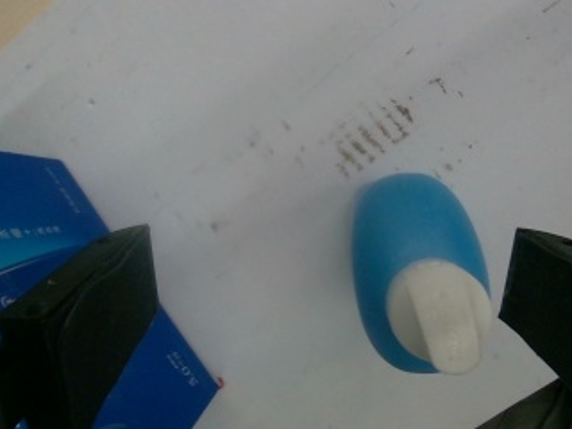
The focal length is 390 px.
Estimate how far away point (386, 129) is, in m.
0.308
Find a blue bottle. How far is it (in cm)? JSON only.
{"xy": [420, 274], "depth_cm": 13.1}
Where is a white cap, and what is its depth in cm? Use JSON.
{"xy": [438, 301], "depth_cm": 12.3}
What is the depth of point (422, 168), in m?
0.306
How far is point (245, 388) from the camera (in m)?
0.331
